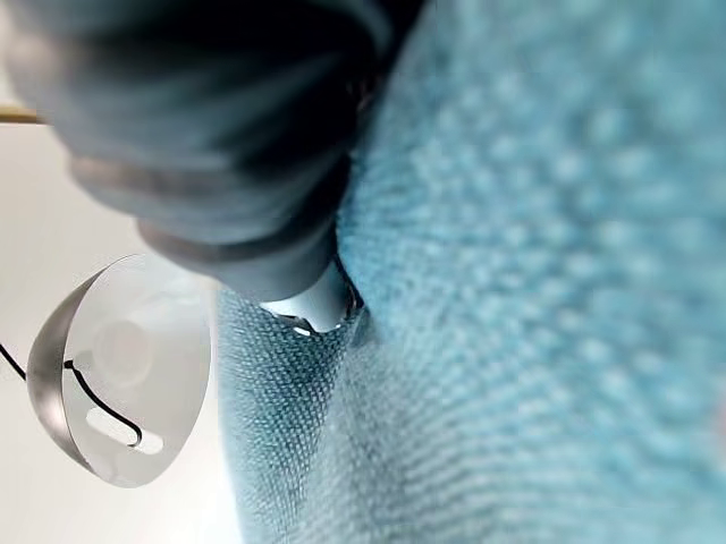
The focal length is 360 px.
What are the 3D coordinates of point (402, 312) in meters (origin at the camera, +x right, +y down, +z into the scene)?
(0.013, 0.006, 0.084)

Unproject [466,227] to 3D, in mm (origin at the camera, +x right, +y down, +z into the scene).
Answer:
(21, -11, 63)

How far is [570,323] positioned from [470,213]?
0.077ft

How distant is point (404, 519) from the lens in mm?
89

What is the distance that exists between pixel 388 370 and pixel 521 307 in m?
0.041

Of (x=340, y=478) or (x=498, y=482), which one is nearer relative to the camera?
(x=498, y=482)

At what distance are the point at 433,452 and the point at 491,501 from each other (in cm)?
1.5

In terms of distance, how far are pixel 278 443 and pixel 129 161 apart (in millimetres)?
95

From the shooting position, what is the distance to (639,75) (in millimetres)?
44

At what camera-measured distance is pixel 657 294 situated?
4.7cm

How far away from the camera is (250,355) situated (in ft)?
0.393

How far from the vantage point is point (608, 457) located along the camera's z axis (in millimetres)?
55

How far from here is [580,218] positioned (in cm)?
5.3

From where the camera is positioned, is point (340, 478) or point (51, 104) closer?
point (51, 104)

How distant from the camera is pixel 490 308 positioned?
0.067m

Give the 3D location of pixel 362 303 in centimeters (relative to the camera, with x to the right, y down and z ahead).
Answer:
(0.5, 0.4, 10.4)

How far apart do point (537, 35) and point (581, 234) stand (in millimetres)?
27

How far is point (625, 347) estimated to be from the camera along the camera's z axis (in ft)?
0.167

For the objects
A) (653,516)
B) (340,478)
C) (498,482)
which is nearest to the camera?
(653,516)

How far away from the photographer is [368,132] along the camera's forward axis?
69mm

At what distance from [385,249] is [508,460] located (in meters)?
0.048

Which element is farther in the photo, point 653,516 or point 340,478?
point 340,478

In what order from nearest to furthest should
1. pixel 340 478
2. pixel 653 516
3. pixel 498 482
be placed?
pixel 653 516
pixel 498 482
pixel 340 478
